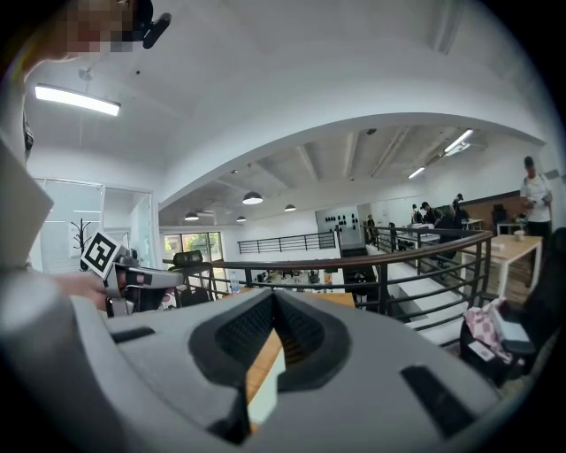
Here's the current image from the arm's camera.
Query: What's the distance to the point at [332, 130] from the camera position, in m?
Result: about 1.05m
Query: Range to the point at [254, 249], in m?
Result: about 7.86m
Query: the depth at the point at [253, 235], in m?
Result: about 8.10m
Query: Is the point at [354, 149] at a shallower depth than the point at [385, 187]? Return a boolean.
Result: true
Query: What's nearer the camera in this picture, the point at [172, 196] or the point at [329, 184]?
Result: the point at [172, 196]
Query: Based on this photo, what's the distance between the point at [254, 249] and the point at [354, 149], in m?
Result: about 6.87m
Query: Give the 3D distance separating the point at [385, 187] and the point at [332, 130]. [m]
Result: about 6.41m
